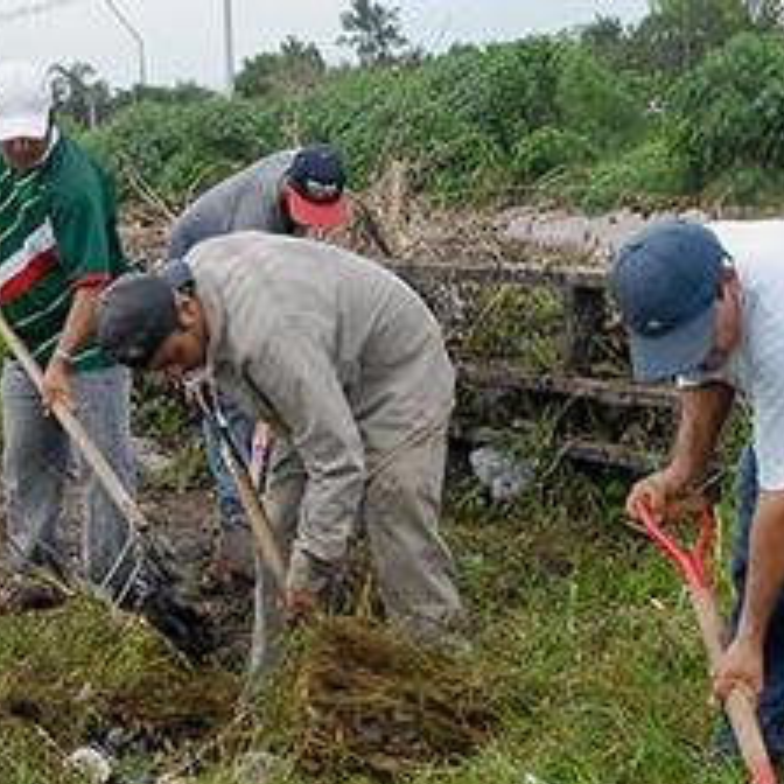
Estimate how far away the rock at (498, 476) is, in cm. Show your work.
Edge pixels: (472, 472), (535, 472)
Actual size ~ 22.3 cm
Apparent size = 535 - 472 = 63 px
Focal length ~ 1900 px
Distance = focal length * actual size / apparent size = 1900 * 22.3 / 63 = 672.5 cm
